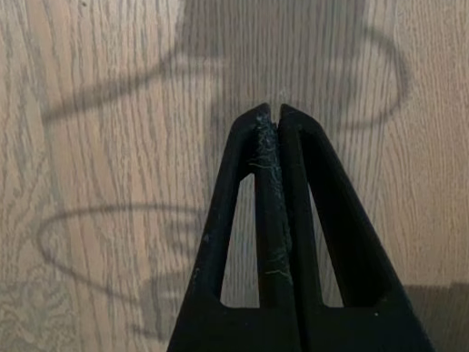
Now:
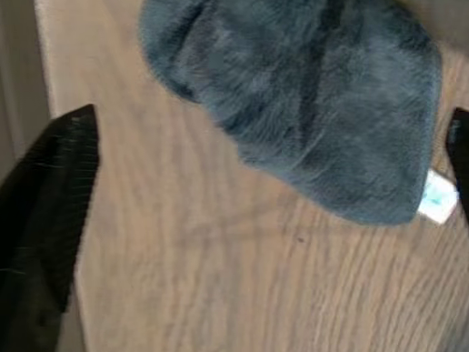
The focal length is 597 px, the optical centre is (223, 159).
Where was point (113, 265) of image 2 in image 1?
out of view
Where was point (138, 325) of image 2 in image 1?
out of view
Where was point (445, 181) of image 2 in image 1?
out of view
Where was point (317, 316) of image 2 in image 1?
[115, 81]
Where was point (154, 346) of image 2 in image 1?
out of view
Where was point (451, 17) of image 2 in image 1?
out of view
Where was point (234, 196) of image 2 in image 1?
out of view
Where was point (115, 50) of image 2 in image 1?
out of view
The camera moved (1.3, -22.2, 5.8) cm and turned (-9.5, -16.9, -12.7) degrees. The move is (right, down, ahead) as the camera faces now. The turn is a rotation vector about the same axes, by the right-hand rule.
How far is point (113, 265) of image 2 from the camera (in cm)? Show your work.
In image 1: out of view, so can't triangulate
Depth by eye ≈ 40.2 cm
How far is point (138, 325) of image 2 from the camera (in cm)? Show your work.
In image 1: out of view, so can't triangulate
Depth by eye ≈ 42.8 cm
